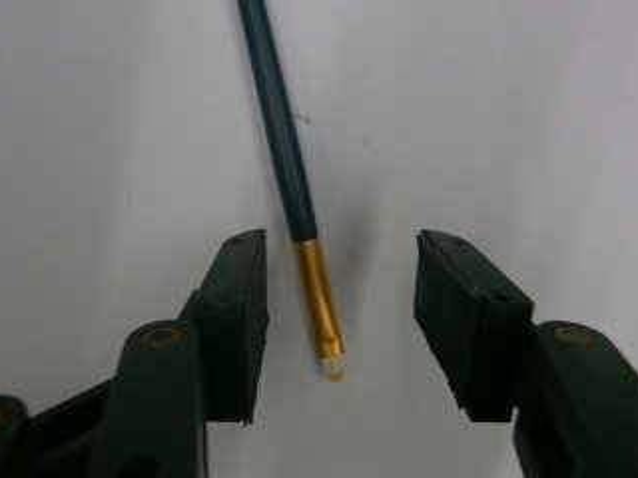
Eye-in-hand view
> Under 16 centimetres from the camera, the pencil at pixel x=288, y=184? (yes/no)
yes
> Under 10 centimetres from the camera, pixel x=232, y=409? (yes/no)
yes
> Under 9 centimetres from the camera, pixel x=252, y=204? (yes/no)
no
